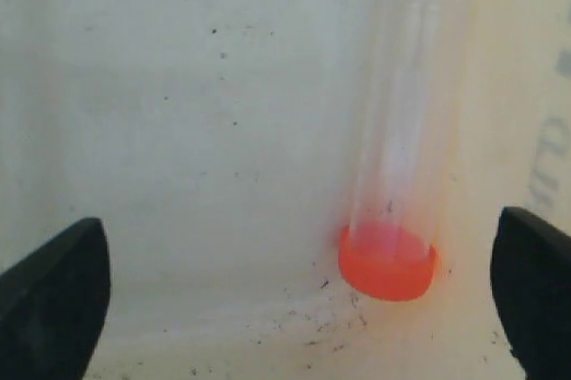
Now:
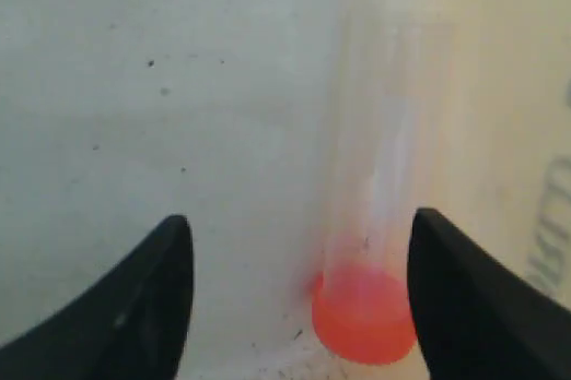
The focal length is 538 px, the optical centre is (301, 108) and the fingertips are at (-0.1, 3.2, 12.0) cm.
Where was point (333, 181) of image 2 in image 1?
[361, 140]
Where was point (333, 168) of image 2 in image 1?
[360, 129]
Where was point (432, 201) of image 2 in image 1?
[445, 161]
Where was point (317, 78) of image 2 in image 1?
[352, 50]
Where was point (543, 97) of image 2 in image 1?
[539, 67]
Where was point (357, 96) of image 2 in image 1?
[384, 67]
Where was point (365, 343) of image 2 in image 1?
[383, 282]
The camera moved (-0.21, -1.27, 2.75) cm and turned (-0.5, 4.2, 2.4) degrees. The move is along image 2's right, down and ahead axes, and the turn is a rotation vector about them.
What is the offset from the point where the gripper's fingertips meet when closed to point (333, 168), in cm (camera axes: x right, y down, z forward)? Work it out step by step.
Match in image 1: (360, 129)
Lens distortion: small
With the camera's turn undone = (360, 129) rotated by (0.5, -4.2, -2.4) degrees = (321, 123)
Disparity in y = 123 - 168 = -45 px
Pixels from centre = 123 - 108 = 15 px
Depth = (focal length · move down - pixels from centre · move ahead) / disparity = (538 · (-1.27) - 15 · 2.75) / (-45) = (-683.26 - 41.25) / (-45) = -724.51 / (-45) = 16.1 cm
Right of the camera = (x - centre x) · depth / focal length = (333 - 301) · 16.1 / 538 = 1.0 cm
Down from the camera = (y - centre y) · depth / focal length = (168 - 108) · 16.1 / 538 = 1.8 cm
From the fingertips = (right, down, depth) - fingertips = (1.0, 1.8, 16.1) - (-0.1, 3.2, 12.0) = (1.1, -1.4, 4.1) cm
Is that point where the fingertips would close? no
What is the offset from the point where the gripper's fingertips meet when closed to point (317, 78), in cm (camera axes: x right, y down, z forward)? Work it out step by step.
Match in image 1: (352, 50)
Lens distortion: small
With the camera's turn undone = (352, 50) rotated by (0.5, -4.2, -2.4) degrees = (310, 44)
Disparity in y = 44 - 78 = -34 px
Pixels from centre = 44 - 108 = -64 px
Depth = (focal length · move down - pixels from centre · move ahead) / disparity = (538 · (-1.27) - (-64) · 2.75) / (-34) = (-683.26 - (-176)) / (-34) = -507.26 / (-34) = 14.9 cm
Right of the camera = (x - centre x) · depth / focal length = (317 - 301) · 14.9 / 538 = 0.4 cm
Down from the camera = (y - centre y) · depth / focal length = (78 - 108) · 14.9 / 538 = -0.8 cm
From the fingertips = (right, down, depth) - fingertips = (0.4, -0.8, 14.9) - (-0.1, 3.2, 12.0) = (0.5, -4.0, 2.9) cm
Is that point where the fingertips would close? no
